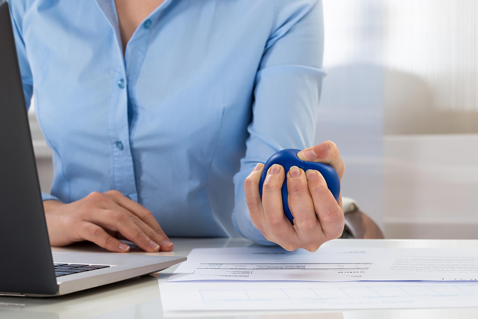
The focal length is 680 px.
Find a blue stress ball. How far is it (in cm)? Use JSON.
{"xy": [305, 165], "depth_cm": 62.4}
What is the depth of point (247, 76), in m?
0.883
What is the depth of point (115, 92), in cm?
90.0
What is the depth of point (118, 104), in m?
0.892
